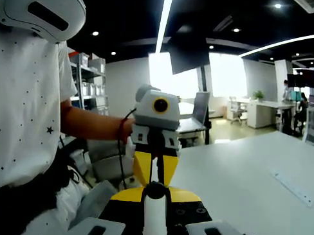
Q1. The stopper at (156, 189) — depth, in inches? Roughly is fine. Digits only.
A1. 4

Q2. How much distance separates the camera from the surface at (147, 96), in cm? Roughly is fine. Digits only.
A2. 23

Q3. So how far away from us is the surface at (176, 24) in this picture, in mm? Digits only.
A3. 3186

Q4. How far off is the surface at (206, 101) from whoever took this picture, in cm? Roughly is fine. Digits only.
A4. 93

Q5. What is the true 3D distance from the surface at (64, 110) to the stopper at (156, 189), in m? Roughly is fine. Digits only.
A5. 0.35

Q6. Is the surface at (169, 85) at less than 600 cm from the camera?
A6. Yes

